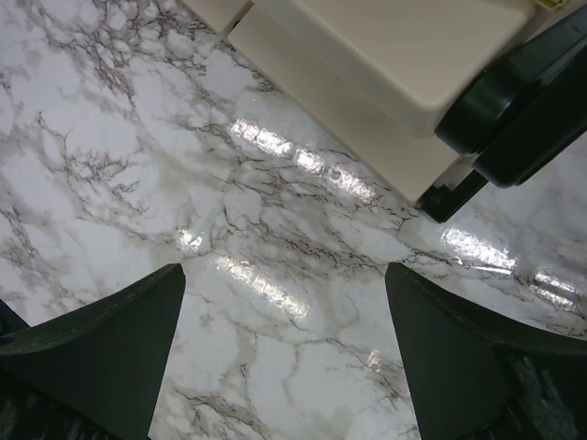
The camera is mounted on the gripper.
Input: Which one's nearer, the spot at (356, 21) or the spot at (283, 85)? Use a full sentence.
Output: Looking at the spot at (356, 21) and the spot at (283, 85), the camera sits closer to the spot at (356, 21).
Input: Which one's nearer, the spot at (362, 315) or the spot at (435, 50)? Use a full sentence.
Output: Looking at the spot at (362, 315) and the spot at (435, 50), the camera sits closer to the spot at (435, 50).
Input: Which one's nearer, the spot at (114, 12) or the spot at (451, 77)? Use a full sentence.
Output: Looking at the spot at (114, 12) and the spot at (451, 77), the camera sits closer to the spot at (451, 77).
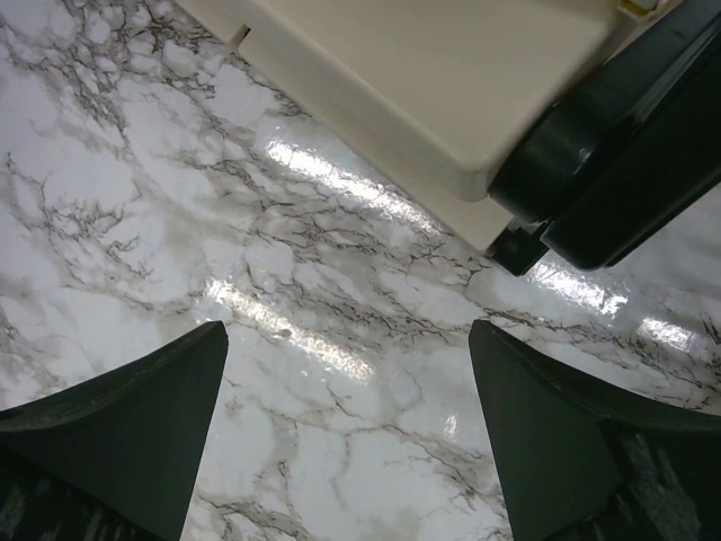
Input: Which one's nearer, the spot at (577, 52) or the spot at (196, 45)? Use a full sentence.
Output: Looking at the spot at (577, 52) and the spot at (196, 45), the camera sits closer to the spot at (577, 52).
Input: Which one's nearer, the spot at (361, 410) or the spot at (439, 17)? Use a full sentence.
Output: Looking at the spot at (361, 410) and the spot at (439, 17), the camera sits closer to the spot at (439, 17).
Input: Which one's nearer, the spot at (217, 321) or the spot at (112, 321)? Use a full sentence.
Output: Looking at the spot at (217, 321) and the spot at (112, 321), the camera sits closer to the spot at (217, 321).
